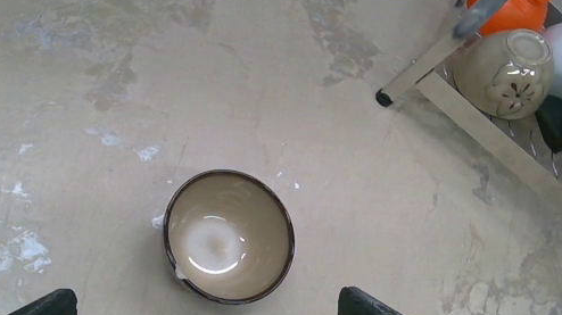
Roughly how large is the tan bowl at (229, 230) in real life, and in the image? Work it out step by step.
Physical span ~ 11.1 cm
Edges: (168, 207), (289, 267)
Apparent span = sqrt((289 - 168)**2 + (267 - 207)**2) = 135 px
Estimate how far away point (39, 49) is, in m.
0.411
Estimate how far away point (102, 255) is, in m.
0.377
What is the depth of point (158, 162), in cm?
41.9
